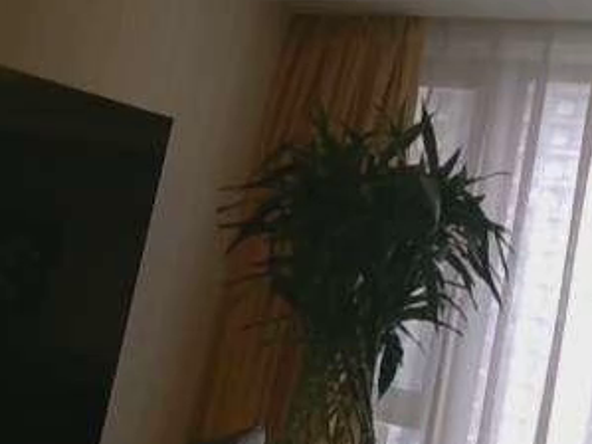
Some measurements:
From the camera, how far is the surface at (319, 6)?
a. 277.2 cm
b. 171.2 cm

a. 277.2 cm

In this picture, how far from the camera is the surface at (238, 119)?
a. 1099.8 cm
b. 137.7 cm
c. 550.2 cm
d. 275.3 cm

d. 275.3 cm

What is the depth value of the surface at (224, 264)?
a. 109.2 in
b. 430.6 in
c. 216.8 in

a. 109.2 in

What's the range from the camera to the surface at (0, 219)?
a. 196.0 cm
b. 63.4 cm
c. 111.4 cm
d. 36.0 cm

a. 196.0 cm

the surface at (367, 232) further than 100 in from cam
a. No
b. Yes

a. No

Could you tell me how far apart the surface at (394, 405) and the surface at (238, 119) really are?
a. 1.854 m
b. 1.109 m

b. 1.109 m

